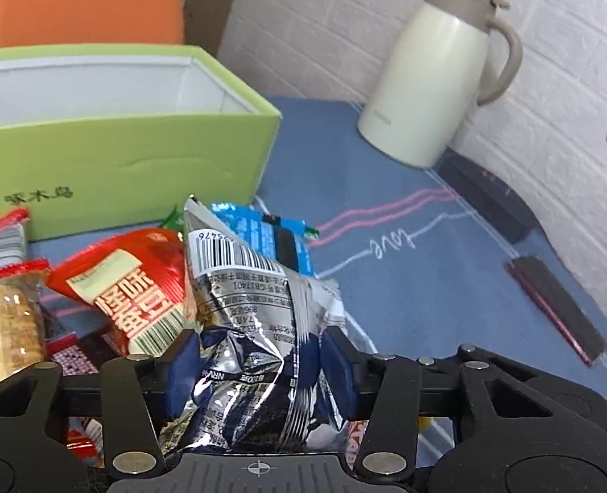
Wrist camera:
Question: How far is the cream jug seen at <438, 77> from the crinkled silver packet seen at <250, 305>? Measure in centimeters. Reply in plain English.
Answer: distance from the cream jug seen at <438, 77> to the crinkled silver packet seen at <250, 305> is roughly 45.6 cm

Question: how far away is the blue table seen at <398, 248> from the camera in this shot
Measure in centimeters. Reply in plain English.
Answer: The depth of the blue table seen at <398, 248> is 40.0 cm.

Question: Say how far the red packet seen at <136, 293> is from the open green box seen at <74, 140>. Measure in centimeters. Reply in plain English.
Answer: The distance from the red packet seen at <136, 293> to the open green box seen at <74, 140> is 11.1 cm.

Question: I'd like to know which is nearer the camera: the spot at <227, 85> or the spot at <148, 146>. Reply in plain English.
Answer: Weighing the spot at <227, 85> against the spot at <148, 146> for camera distance, the nearer is the spot at <148, 146>.

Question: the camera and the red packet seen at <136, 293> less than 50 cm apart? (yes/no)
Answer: yes

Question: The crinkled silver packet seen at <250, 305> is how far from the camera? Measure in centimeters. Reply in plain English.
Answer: The crinkled silver packet seen at <250, 305> appears at a camera distance of 14.3 cm.

